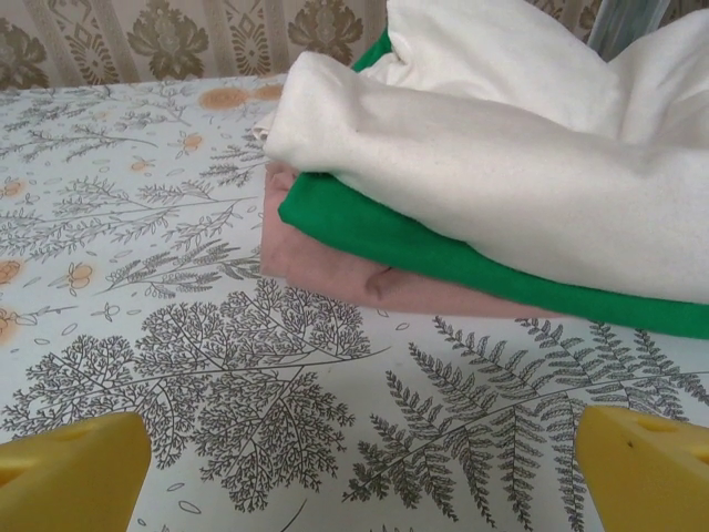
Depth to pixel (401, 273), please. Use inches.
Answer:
8.5
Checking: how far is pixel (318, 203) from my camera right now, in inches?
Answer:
7.1
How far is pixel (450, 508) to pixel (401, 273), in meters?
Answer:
0.105
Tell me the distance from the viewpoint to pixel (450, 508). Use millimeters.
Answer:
153
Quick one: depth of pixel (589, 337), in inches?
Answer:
7.9
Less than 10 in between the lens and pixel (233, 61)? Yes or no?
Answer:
No
